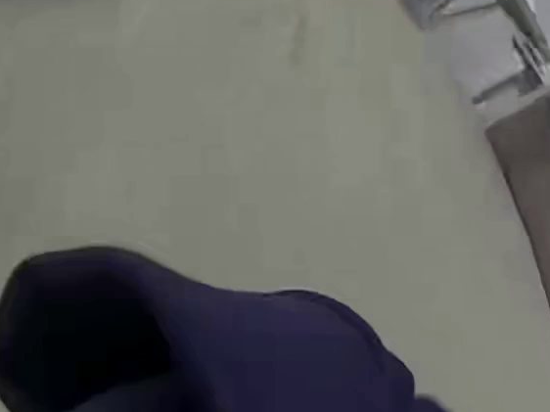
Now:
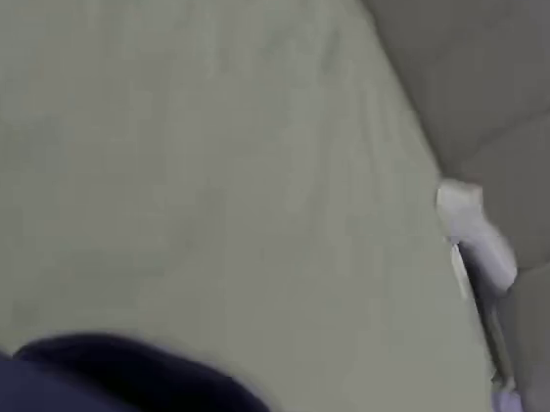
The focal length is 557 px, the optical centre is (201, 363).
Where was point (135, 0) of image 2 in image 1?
[463, 268]
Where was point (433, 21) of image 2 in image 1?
out of view
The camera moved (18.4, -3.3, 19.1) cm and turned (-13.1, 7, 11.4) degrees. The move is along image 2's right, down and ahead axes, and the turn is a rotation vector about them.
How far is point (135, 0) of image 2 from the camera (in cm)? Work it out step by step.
In image 1: (463, 268)
Lens distortion: too large to triangulate
Depth by eye ~ 25.7 cm
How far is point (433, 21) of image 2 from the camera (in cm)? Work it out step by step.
In image 1: out of view, so can't triangulate
Depth by eye ~ 60.8 cm
